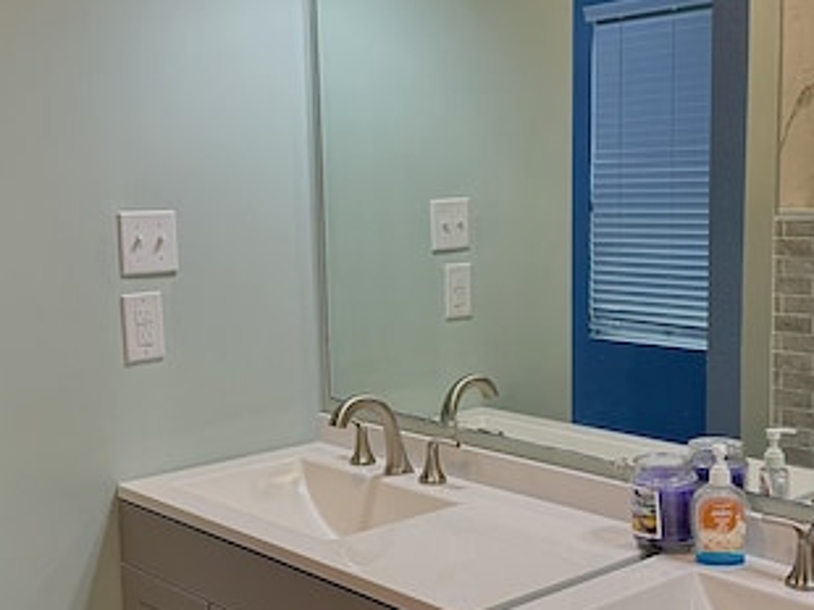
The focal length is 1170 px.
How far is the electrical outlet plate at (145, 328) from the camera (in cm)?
215.8
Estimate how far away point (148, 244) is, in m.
2.150
